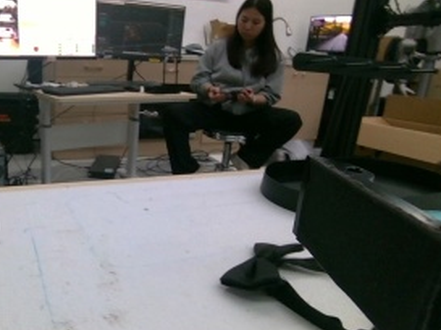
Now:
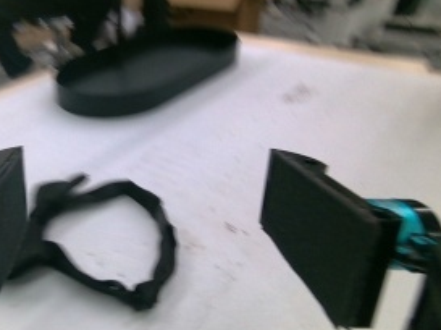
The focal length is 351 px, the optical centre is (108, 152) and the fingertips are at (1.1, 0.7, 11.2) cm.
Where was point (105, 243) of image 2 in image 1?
[319, 299]
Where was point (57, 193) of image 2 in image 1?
[276, 251]
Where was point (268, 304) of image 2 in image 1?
out of view
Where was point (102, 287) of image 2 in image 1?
[323, 322]
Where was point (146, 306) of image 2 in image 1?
out of view
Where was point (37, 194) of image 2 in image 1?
[255, 248]
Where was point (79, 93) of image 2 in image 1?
[287, 187]
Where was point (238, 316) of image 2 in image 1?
out of view
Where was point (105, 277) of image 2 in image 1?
[332, 314]
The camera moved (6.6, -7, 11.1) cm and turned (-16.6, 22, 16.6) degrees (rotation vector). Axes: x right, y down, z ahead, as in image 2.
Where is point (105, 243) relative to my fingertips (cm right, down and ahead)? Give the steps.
In image 1: (319, 299)
Lens distortion: small
Corrected for the turn = (319, 299) rotated by (16.6, -22, -16.6) degrees = (172, 142)
Parallax in y = 142 - 243 = -101 px
Pixels from centre = 142 - 152 = -10 px
Depth = (focal length × move down - pixels from centre × move ahead) / parallax = (351 × (-7) - (-10) × 11.1) / (-101) = (-2457 - (-111)) / (-101) = -2346 / (-101) = 23.2 cm
Right of the camera = (x - centre x) × depth / focal length = (105 - 108) × 23.2 / 351 = -0.2 cm
Down from the camera = (y - centre y) × depth / focal length = (243 - 152) × 23.2 / 351 = 6.0 cm
Offset = (right, down, depth) - fingertips = (-0.2, 6.0, 23.2) - (1.1, 0.7, 11.2) = (-1.3, 5.3, 12.0) cm
Between the fingers? no
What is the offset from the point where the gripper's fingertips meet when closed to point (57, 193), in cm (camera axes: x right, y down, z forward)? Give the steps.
In image 1: (276, 251)
Lens distortion: small
Corrected for the turn = (276, 251) rotated by (16.6, -22, -16.6) degrees = (133, 115)
Parallax in y = 115 - 193 = -78 px
Pixels from centre = 115 - 152 = -37 px
Depth = (focal length × move down - pixels from centre × move ahead) / parallax = (351 × (-7) - (-37) × 11.1) / (-78) = (-2457 - (-410.7)) / (-78) = -2046.3 / (-78) = 26.2 cm
Right of the camera = (x - centre x) × depth / focal length = (57 - 108) × 26.2 / 351 = -3.8 cm
Down from the camera = (y - centre y) × depth / focal length = (193 - 152) × 26.2 / 351 = 3.1 cm
Offset = (right, down, depth) - fingertips = (-3.8, 3.1, 26.2) - (1.1, 0.7, 11.2) = (-4.9, 2.4, 15.0) cm
Between the fingers? no
